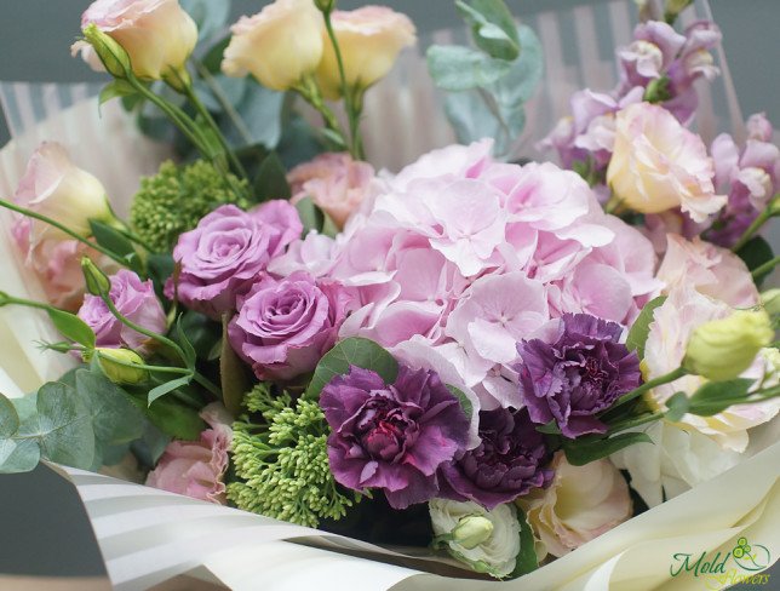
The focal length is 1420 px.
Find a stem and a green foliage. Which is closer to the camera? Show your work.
Stem: pixel (345, 91), depth ≈ 72.1 cm
Green foliage: pixel (285, 462), depth ≈ 58.1 cm
Comparison: 58.1 < 72.1
Closer: green foliage
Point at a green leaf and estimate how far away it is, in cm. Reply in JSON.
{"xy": [231, 373], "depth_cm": 62.2}
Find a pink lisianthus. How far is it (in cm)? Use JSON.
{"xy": [707, 271], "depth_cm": 64.2}
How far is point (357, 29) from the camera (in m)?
0.715
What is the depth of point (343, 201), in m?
0.700
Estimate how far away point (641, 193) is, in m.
0.655
